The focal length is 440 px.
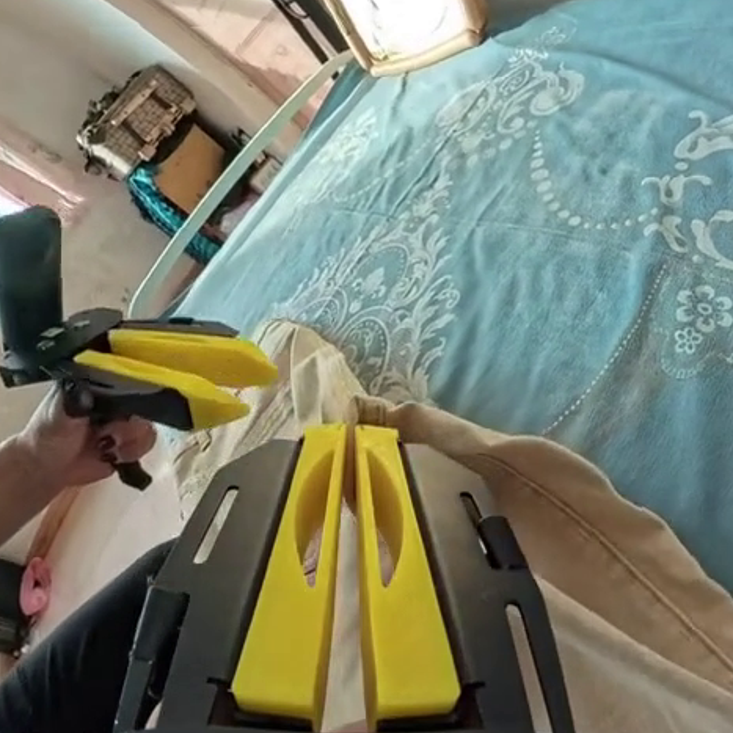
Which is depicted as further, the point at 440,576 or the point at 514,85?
the point at 514,85

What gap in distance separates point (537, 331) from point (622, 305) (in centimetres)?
5.8

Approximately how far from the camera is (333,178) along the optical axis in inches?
27.23

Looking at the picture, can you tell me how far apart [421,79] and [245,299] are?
49.3cm

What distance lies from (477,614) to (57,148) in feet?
10.206

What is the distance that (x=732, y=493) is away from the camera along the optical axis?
0.154 metres

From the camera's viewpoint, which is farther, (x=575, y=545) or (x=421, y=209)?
(x=421, y=209)

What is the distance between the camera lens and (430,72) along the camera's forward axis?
2.262ft

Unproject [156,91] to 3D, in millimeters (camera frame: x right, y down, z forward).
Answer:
(-933, -1308, 1708)

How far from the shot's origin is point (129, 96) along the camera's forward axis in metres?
1.670

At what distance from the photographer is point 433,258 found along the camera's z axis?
39.8cm

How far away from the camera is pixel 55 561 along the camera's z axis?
8.192 feet

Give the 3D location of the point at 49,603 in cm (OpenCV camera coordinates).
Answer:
(-224.6, 158.2, 227.0)

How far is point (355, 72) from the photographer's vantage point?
91.4 cm

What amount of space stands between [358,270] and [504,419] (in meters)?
0.268

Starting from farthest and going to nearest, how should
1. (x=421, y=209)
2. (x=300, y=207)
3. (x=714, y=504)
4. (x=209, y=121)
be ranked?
(x=209, y=121), (x=300, y=207), (x=421, y=209), (x=714, y=504)

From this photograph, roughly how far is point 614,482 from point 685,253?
155 mm

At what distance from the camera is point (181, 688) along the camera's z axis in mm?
49

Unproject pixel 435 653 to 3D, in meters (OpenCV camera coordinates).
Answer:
(0.012, 0.045, 0.059)

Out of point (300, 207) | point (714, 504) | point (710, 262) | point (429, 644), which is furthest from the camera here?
point (300, 207)

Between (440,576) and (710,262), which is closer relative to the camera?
(440,576)

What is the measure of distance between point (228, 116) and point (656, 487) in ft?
7.319

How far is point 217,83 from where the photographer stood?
5.354ft
